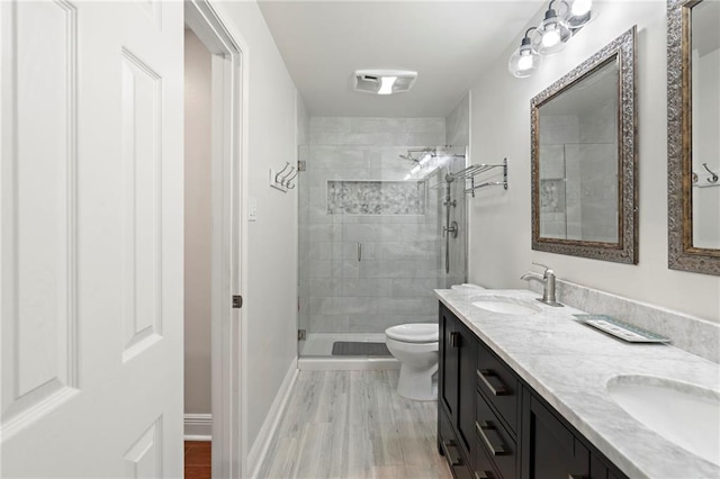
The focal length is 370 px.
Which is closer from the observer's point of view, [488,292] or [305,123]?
[488,292]

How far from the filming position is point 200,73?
2.18 meters

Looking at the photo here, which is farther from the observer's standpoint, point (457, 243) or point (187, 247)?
point (457, 243)

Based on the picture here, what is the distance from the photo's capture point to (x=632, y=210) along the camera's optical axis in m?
1.33

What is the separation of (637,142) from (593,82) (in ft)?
1.28

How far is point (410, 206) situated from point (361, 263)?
28.9 inches

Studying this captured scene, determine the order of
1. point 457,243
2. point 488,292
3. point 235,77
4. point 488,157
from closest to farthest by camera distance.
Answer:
point 235,77 → point 488,292 → point 488,157 → point 457,243

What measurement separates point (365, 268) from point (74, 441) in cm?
313

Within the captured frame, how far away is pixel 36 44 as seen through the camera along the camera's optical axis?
501 millimetres

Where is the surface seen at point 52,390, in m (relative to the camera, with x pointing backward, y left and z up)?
(-0.53, 0.44, -0.22)

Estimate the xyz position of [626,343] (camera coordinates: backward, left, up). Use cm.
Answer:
(-112, -80, -31)

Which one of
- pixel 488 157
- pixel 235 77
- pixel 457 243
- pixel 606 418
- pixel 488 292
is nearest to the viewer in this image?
pixel 606 418

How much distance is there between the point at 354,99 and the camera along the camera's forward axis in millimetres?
3332

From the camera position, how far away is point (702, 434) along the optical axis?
800 millimetres

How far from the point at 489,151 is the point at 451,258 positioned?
1.07 m

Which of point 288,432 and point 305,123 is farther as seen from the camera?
point 305,123

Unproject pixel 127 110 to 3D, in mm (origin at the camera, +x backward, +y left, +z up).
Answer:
(-697, 437, 242)

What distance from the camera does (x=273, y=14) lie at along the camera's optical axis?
2.00 m

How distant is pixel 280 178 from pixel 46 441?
209 cm

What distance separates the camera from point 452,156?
3.36m

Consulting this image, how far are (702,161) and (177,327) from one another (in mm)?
1480

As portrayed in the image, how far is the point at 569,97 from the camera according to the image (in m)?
1.70

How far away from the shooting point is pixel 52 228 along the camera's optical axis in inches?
20.9
